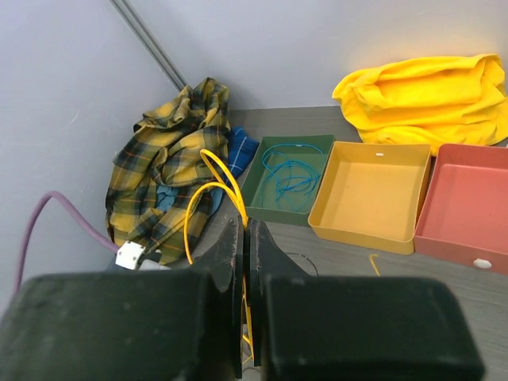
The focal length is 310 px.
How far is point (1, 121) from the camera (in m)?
0.62
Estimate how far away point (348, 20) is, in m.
0.61
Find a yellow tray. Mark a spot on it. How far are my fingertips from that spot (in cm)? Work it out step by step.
Where the fingertips would meet: pixel (249, 227), depth ≈ 14.9 cm
Yellow tray: pixel (371, 194), depth ≈ 62.0 cm
Ahead = object depth - fingertip depth = 62.0 - 14.9 = 47.1 cm
Right of the fingertips ≈ 23.4 cm
Down from the fingertips ≈ -0.9 cm
Distance = √(ahead² + right² + down²) = √(47.1² + 23.4² + (-0.9)²) = 52.6 cm
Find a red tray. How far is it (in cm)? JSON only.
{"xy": [463, 224], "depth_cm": 51.5}
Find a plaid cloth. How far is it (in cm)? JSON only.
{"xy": [161, 154], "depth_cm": 73.4}
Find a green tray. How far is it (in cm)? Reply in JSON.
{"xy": [265, 209], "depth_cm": 64.4}
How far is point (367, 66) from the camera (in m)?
0.68
